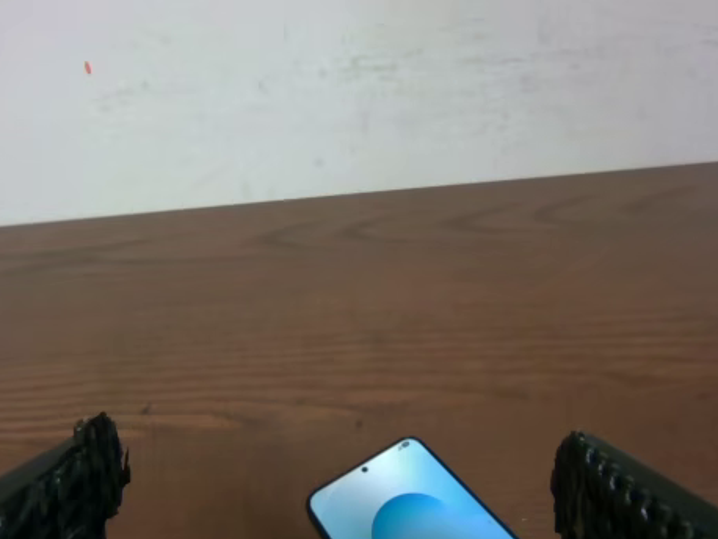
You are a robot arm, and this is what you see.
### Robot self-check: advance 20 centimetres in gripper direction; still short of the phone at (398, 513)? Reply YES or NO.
NO

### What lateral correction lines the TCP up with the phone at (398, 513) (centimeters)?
3.1 right

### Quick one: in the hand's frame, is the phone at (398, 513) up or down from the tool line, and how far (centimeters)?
14.2 down

